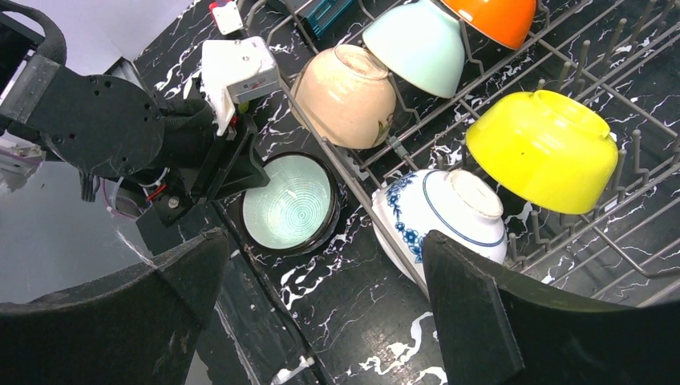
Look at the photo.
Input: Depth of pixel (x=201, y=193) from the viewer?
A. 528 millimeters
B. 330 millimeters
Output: B. 330 millimeters
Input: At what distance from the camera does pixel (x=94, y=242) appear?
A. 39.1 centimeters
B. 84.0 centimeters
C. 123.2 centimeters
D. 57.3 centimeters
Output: D. 57.3 centimeters
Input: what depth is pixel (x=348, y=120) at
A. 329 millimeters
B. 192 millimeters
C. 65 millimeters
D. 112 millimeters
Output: A. 329 millimeters
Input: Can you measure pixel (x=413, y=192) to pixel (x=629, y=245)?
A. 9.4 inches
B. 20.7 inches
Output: A. 9.4 inches
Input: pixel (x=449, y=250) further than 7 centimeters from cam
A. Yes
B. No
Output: A. Yes
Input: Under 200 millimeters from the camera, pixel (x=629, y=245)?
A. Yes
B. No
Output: B. No
